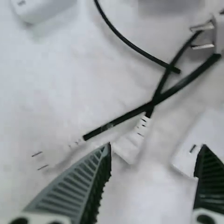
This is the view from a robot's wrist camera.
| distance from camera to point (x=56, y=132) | 17 cm |
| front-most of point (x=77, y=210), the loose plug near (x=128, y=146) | point (x=77, y=210) |
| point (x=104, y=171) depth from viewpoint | 11 cm |
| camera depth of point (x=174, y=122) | 15 cm |
